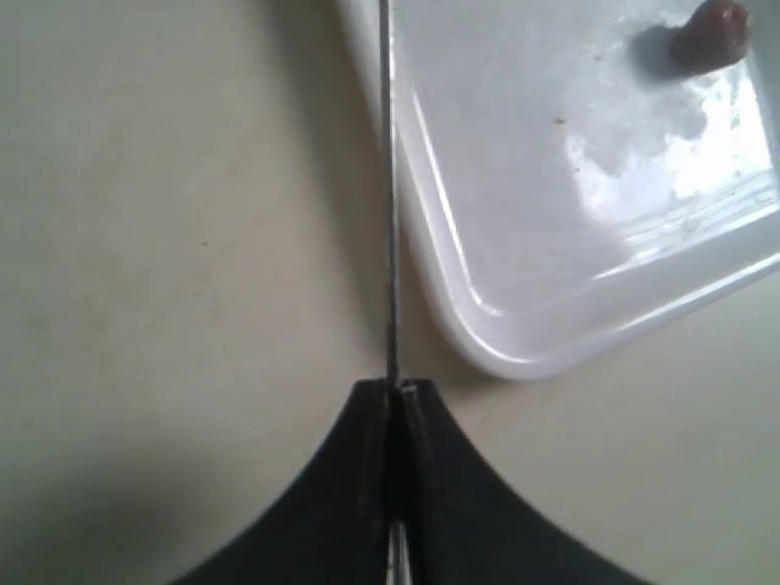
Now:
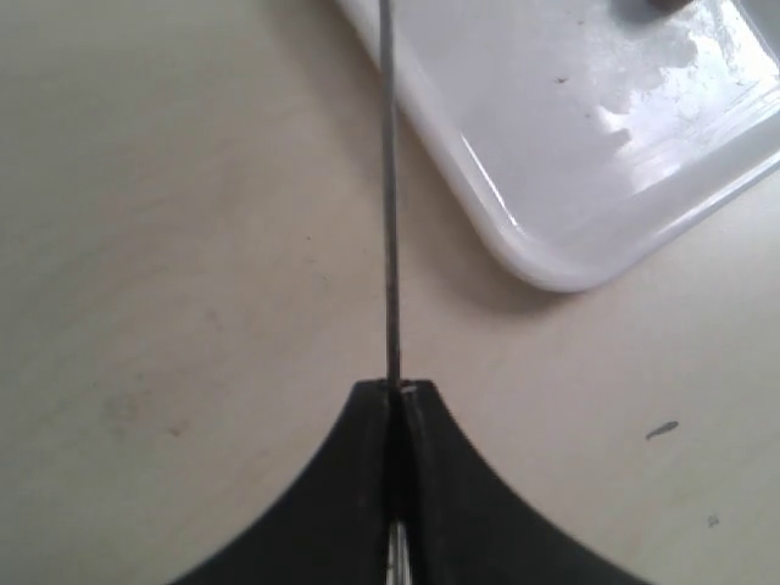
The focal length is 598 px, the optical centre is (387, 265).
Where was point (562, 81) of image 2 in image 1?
[561, 122]
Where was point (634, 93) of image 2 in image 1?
[632, 156]
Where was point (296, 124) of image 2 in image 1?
[224, 90]
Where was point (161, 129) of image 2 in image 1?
[24, 47]
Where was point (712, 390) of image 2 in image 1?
[627, 514]
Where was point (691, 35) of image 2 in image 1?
[704, 106]
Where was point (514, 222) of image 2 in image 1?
[466, 280]
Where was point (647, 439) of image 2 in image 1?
hidden
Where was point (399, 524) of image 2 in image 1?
on the gripper
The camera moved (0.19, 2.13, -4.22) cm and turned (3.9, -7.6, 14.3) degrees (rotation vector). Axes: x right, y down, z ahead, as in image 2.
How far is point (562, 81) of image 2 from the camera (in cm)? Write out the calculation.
Match in image 1: (561, 122)
Lens distortion: small
With the camera's turn undone = (561, 122) rotated by (-3.9, 7.6, -14.3) degrees = (609, 109)
Parallax in x = 609 - 562 = 47 px
Pixels from centre = 609 - 387 = 222 px
Depth = (focal length * move right - pixels from centre * move ahead) / parallax = (598 * 0.19 - 222 * (-4.22)) / 47 = (113.62 - (-936.84)) / 47 = 1050.46 / 47 = 22.4 cm
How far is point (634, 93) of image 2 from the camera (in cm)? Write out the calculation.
Match in image 1: (632, 156)
Lens distortion: small
With the camera's turn undone = (632, 156) rotated by (-3.9, 7.6, -14.3) degrees = (693, 122)
Parallax in x = 693 - 634 = 59 px
Pixels from centre = 693 - 387 = 306 px
Depth = (focal length * move right - pixels from centre * move ahead) / parallax = (598 * 0.19 - 306 * (-4.22)) / 59 = (113.62 - (-1291.32)) / 59 = 1404.94 / 59 = 23.8 cm
